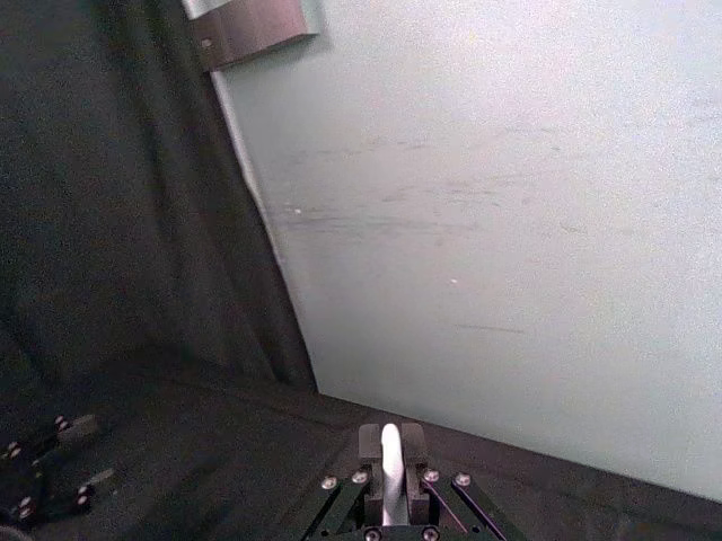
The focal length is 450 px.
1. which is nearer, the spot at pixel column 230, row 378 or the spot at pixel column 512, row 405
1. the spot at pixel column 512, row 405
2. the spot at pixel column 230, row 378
2. the spot at pixel column 230, row 378
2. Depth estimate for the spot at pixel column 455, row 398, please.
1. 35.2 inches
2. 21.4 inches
1. 35.2 inches
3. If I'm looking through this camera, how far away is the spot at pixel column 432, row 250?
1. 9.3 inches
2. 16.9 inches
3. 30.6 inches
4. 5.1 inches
3. 30.6 inches
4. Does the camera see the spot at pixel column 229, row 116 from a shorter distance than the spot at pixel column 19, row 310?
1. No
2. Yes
1. No
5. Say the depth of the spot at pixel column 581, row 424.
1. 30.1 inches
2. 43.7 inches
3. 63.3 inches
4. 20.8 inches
1. 30.1 inches
